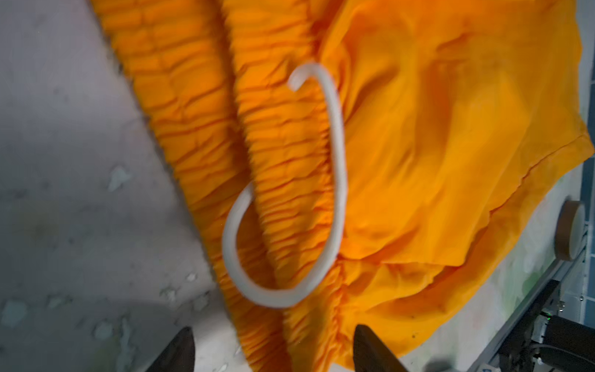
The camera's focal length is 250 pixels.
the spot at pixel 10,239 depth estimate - 6.6 centimetres
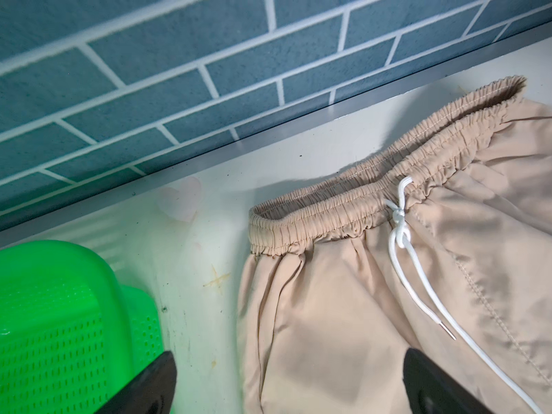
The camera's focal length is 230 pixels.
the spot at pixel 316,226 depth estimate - 23.2 centimetres
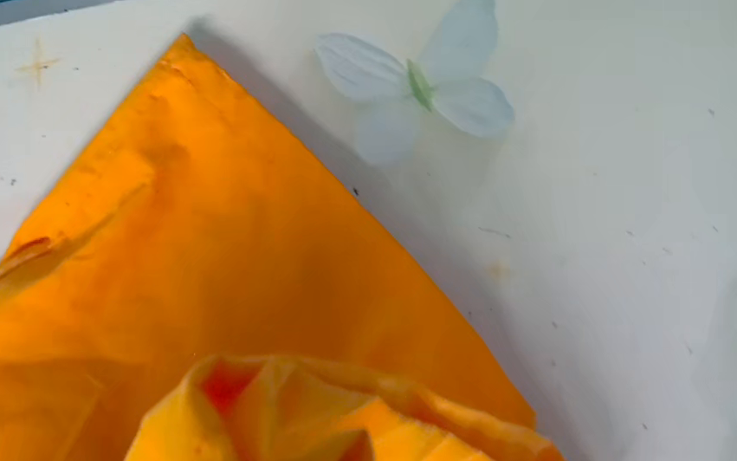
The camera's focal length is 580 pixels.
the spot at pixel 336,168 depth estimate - 34.2 centimetres
